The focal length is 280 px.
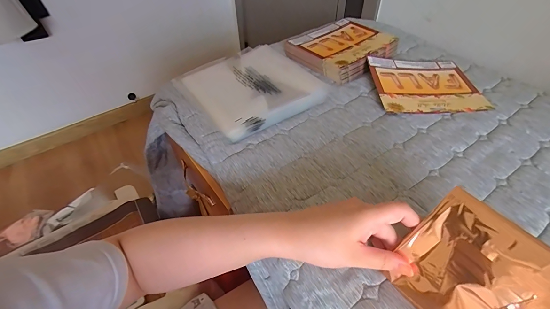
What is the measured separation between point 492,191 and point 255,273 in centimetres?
35.0

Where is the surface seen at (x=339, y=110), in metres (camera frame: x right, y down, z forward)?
(0.118, -0.081, 0.517)

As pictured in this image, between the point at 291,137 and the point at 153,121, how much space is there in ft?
1.03

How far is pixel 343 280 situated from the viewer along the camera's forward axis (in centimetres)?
30.7

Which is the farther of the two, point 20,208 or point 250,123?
point 20,208

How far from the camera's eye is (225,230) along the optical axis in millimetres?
320

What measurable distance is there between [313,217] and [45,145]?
1604 mm

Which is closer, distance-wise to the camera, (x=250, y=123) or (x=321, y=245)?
(x=321, y=245)

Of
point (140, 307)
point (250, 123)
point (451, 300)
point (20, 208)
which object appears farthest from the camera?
point (20, 208)

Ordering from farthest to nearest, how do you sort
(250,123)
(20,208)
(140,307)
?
(20,208) → (140,307) → (250,123)

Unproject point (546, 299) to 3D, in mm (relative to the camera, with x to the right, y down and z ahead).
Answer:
(220, 118, 228)

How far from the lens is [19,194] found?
1289mm

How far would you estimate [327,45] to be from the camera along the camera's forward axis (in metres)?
0.63

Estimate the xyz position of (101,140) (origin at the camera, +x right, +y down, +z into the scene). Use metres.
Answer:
(-0.890, -0.071, 1.444)

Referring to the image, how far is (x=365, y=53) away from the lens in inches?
23.63

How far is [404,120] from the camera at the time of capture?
0.48m

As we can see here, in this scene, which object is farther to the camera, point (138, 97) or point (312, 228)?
point (138, 97)

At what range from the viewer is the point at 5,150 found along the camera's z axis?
131.5 centimetres

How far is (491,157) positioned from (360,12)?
2.561 ft

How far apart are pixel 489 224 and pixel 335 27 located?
57.4 centimetres

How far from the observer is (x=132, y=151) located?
1.40 meters

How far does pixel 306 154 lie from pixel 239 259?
189 mm

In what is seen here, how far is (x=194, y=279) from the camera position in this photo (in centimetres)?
36.0
